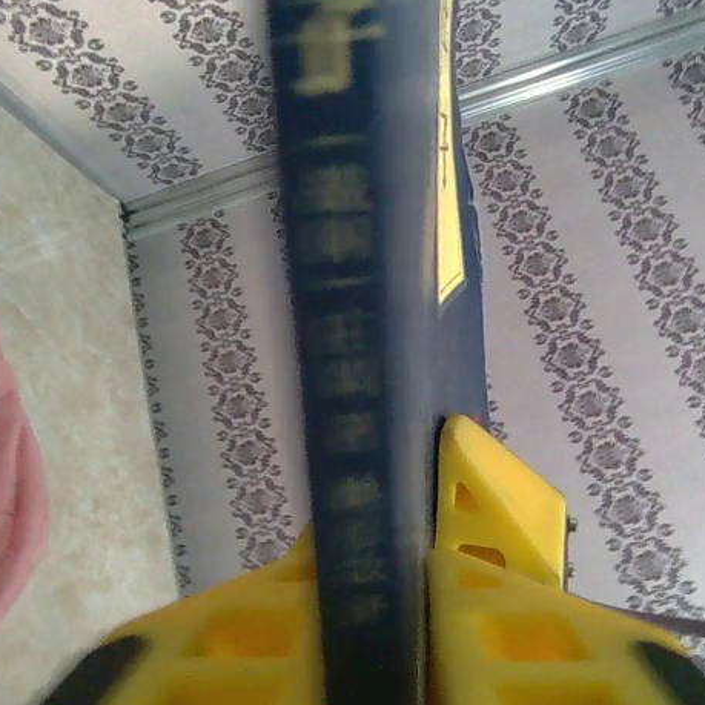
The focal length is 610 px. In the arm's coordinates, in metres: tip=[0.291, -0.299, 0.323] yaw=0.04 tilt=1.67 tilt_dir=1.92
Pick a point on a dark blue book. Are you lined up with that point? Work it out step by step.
Dark blue book: at (397, 352)
Spot straight below the gripper: left of the picture
Error right in the picture ≈ -0.037 m (as if seen from straight overhead; perspective puts the point's pixel right of the landing spot)
Error up in the picture ≈ -0.034 m
Picture right, in the arm's axes = (cos(yaw), sin(yaw)) = (cos(0.04), sin(0.04)) = (0.999, 0.040)
Picture up, in the arm's axes = (-sin(yaw), cos(yaw)) = (-0.040, 0.999)
Move = error right · picture right + error up · picture up = -0.037 · (0.999, 0.040) + (-0.034) · (-0.040, 0.999) = (-0.036, -0.035) m
Target = tip + move = (0.291, -0.299) + (-0.036, -0.035) = (0.255, -0.334) m
Length of the move = √((-0.036)² + (-0.035)²) = 0.050 m
Lined up (within 0.02 m)? 0.050 ≥ 0.02, so no
